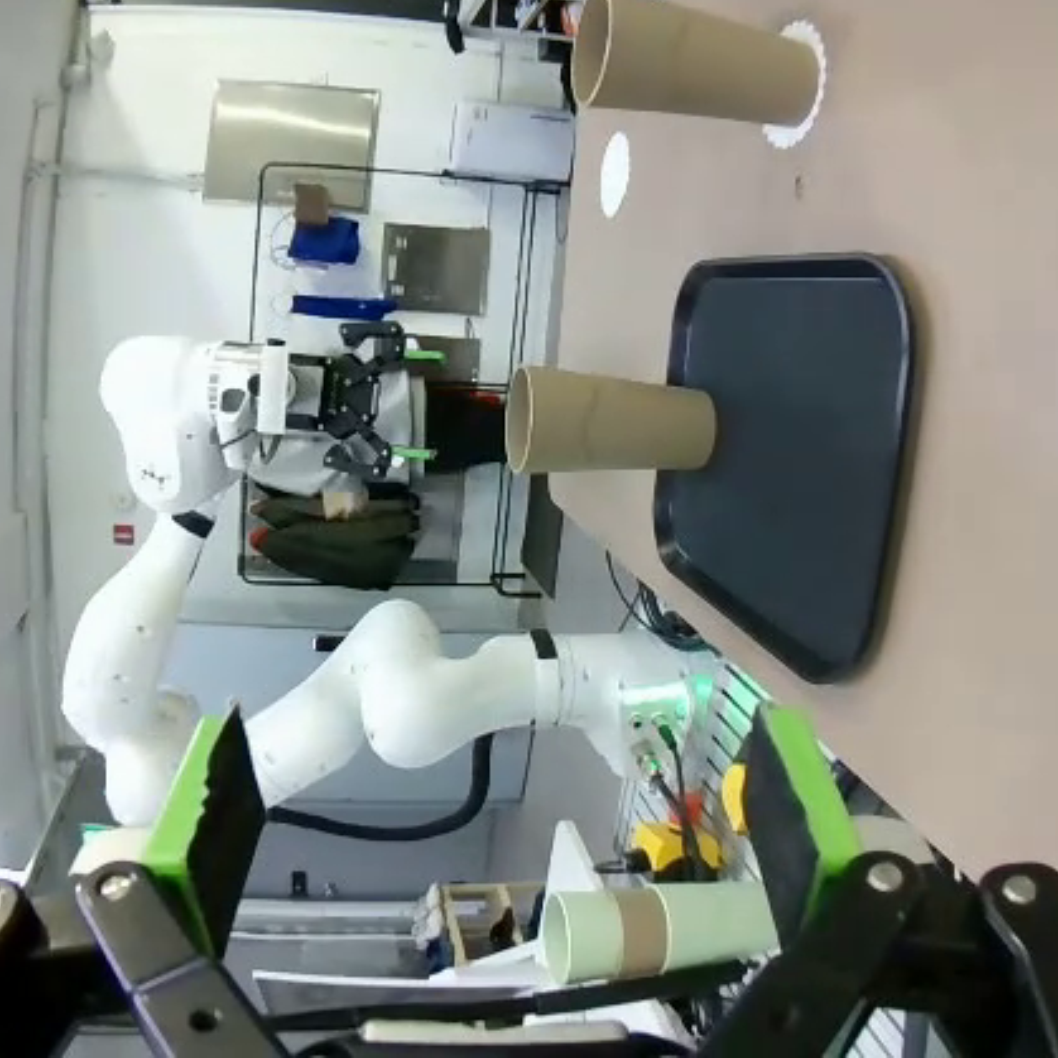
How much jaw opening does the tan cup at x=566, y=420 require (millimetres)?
approx. 71 mm

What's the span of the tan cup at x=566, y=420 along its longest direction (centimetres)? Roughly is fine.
approx. 17 cm

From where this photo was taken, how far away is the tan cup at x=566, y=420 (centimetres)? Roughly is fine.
approx. 68 cm

